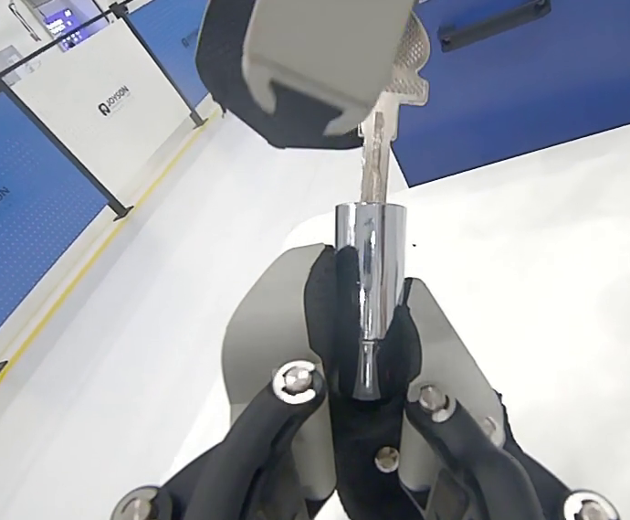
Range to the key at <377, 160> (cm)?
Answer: 11 centimeters.
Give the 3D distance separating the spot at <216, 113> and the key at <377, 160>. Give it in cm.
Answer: 487 centimeters.
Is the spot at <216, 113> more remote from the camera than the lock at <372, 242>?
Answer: Yes.
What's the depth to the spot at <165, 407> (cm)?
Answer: 159 centimeters.
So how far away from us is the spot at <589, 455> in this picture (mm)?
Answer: 283 millimeters.
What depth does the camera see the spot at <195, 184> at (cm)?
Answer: 332 centimeters.
